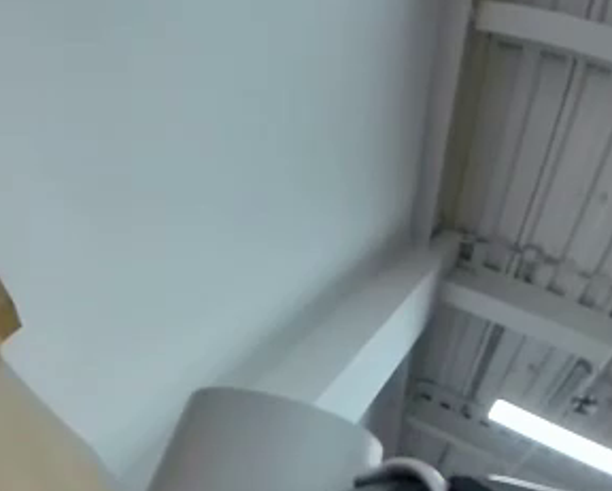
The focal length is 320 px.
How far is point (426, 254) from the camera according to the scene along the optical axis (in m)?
1.71

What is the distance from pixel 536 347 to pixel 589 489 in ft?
5.59

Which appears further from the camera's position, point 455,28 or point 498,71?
point 498,71

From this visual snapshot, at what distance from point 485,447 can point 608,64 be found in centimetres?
311.0

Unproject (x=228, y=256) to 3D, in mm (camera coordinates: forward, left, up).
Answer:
(906, 208, -25)

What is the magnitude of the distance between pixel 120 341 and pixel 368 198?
1.01 metres

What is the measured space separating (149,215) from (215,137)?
227mm

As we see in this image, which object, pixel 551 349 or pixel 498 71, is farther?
pixel 551 349

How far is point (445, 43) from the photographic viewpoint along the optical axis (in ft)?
4.22

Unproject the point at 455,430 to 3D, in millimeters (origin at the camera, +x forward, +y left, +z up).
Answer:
(2485, -1360, -1768)

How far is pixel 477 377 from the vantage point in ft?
7.45

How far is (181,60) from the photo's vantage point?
0.67m

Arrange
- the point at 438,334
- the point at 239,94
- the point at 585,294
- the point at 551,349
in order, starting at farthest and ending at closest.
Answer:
1. the point at 438,334
2. the point at 551,349
3. the point at 585,294
4. the point at 239,94

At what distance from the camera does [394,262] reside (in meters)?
1.65

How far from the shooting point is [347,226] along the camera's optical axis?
1.29 metres

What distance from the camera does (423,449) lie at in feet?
10.40

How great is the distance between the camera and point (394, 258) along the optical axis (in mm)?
1686

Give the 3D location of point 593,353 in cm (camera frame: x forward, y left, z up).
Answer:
(123.9, -158.8, -55.3)

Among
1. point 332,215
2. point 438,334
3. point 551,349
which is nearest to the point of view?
point 332,215

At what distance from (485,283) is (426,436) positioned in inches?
92.08

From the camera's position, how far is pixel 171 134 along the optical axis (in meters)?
0.70

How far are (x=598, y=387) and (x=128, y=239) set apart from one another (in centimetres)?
271.8

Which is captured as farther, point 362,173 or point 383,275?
point 383,275
